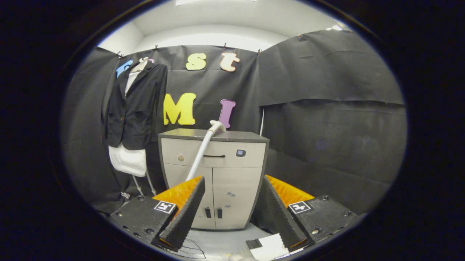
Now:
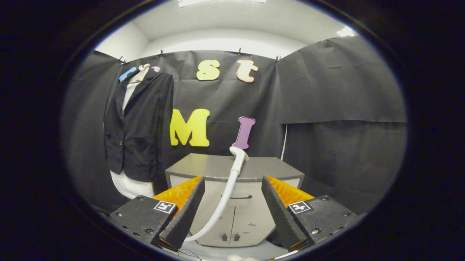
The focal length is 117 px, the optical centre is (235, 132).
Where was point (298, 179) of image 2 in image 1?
[264, 144]
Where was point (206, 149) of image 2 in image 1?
[192, 126]
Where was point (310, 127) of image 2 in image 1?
[281, 107]
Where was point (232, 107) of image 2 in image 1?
[215, 91]
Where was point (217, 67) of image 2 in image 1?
[204, 59]
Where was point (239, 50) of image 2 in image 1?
[225, 44]
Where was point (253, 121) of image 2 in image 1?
[233, 103]
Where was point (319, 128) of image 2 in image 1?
[289, 107]
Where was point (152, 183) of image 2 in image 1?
[146, 150]
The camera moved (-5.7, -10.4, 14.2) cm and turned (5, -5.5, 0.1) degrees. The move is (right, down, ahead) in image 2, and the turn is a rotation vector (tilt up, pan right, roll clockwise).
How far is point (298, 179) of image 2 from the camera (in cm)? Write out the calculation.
In image 1: (264, 144)
Lens distortion: too large to triangulate
Depth by eye ≈ 37.4 cm
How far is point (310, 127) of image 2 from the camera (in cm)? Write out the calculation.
In image 1: (281, 107)
Lens distortion: too large to triangulate
Depth by eye ≈ 62.6 cm
